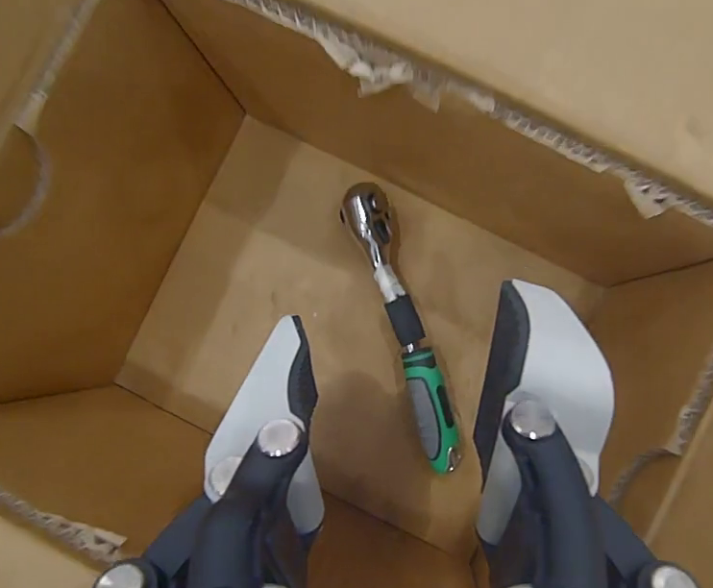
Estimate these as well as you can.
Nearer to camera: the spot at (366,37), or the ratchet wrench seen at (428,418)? spot at (366,37)
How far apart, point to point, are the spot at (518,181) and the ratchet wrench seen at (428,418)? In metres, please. 0.16
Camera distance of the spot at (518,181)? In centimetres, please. 22
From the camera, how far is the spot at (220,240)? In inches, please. 14
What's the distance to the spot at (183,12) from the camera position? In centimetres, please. 23
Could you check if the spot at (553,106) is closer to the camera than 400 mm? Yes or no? yes
